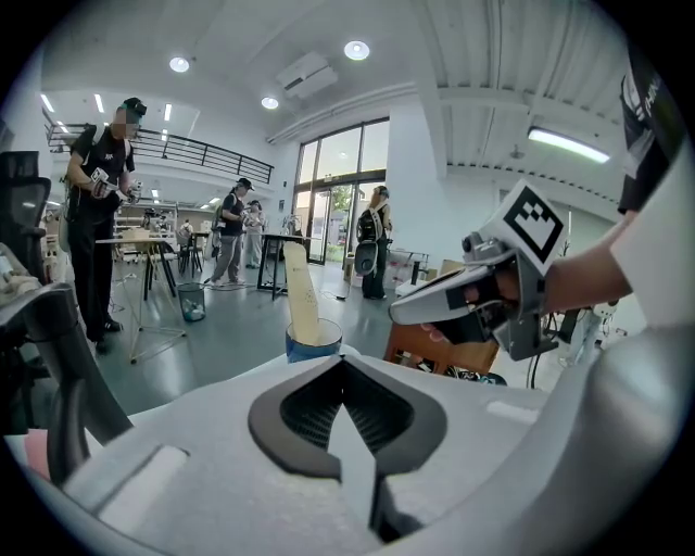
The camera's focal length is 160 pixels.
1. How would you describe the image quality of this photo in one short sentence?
The scene is brightly lit, with strong fisheye distortion and dark corners.
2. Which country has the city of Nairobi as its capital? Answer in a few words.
Kenya
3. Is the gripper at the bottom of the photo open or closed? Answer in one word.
Closed
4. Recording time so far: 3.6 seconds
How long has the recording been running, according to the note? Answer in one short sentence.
The recording has been running for 3.6 seconds.
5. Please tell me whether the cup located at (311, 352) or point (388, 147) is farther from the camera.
point (388, 147)
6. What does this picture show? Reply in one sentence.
A fisheye view from a gripper shows a large, bright indoor workspace with several people standing around, tables, and a hand-held device with a black-and-white marker on the right.
